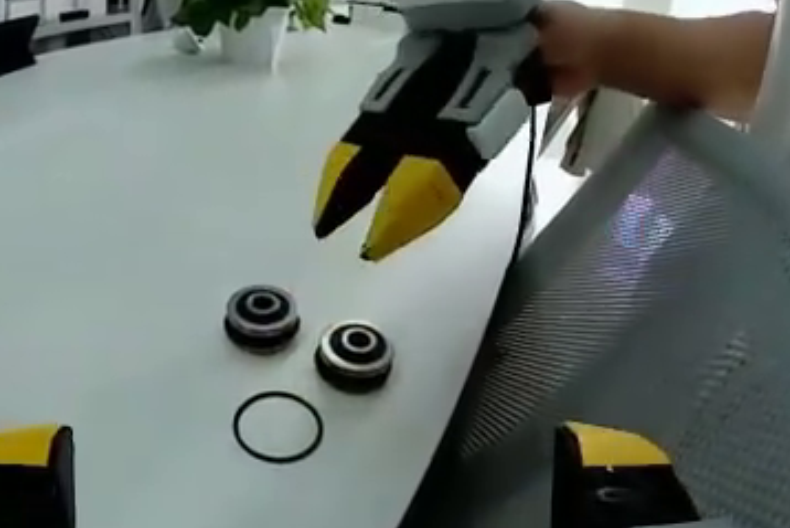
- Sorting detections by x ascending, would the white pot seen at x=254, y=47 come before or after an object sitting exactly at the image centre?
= before
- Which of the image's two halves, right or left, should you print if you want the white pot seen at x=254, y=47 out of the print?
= right
